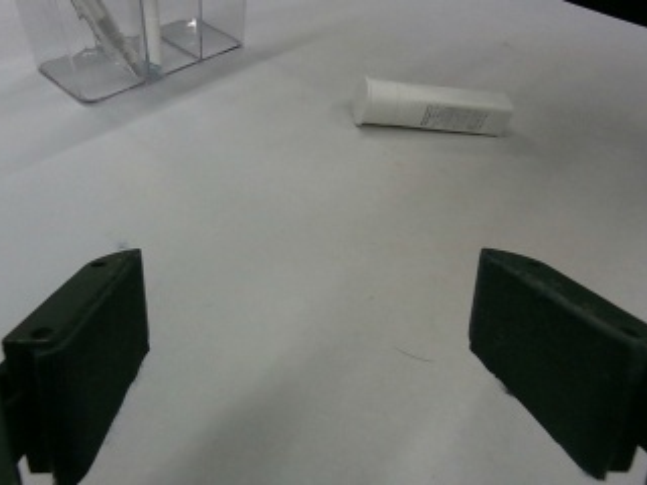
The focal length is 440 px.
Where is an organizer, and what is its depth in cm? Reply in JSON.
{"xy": [110, 45], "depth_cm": 23.3}
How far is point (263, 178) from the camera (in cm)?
21.9
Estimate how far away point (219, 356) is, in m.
0.154
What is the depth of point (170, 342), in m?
0.155
